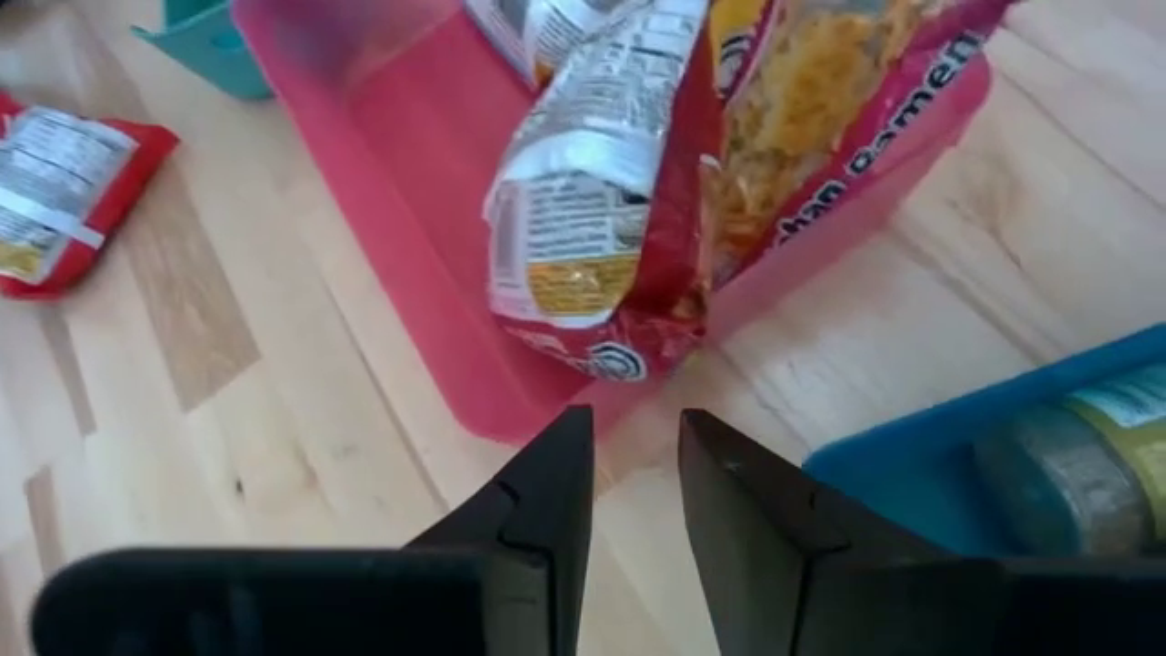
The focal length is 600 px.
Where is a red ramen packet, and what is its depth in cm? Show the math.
Position in the image: (79, 164)
Edges: (51, 298), (88, 121)
Size in pixels = sqrt((88 - 51)^2 + (298 - 121)^2) = 181 px
Real size ≈ 9.7 cm
Distance from the camera = focal length * real size / size in pixels = 600 * 9.7 / 181 = 32.2 cm
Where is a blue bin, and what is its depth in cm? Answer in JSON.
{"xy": [201, 39], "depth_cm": 28.9}
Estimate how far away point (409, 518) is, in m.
0.237
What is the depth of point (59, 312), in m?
0.322
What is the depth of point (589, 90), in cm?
14.2
